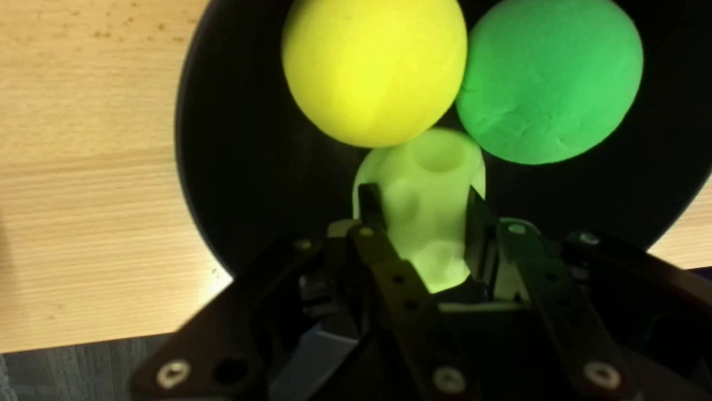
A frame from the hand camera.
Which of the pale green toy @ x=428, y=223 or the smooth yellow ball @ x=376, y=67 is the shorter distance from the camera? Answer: the smooth yellow ball
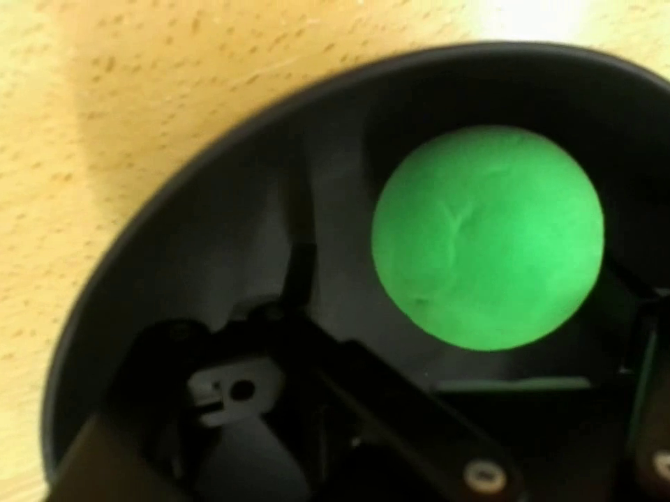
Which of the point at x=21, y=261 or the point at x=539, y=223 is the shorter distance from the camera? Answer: the point at x=539, y=223
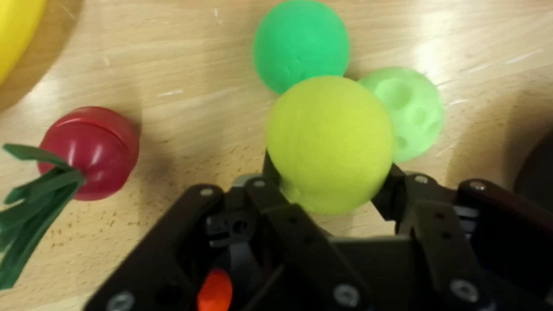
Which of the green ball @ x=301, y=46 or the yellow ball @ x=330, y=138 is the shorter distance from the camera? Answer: the yellow ball
